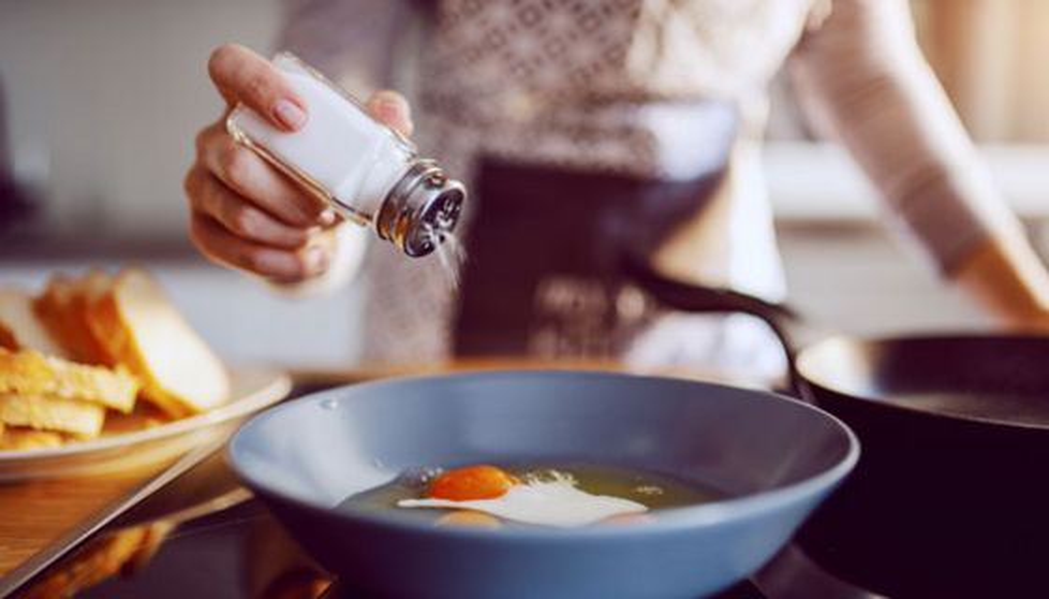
| the salt shaker camera depth | 75.0 centimetres |
| camera-to-metal shaker cap distance | 72.6 centimetres |
| the slice of toast at <158, 345> depth estimate | 87.0 centimetres |
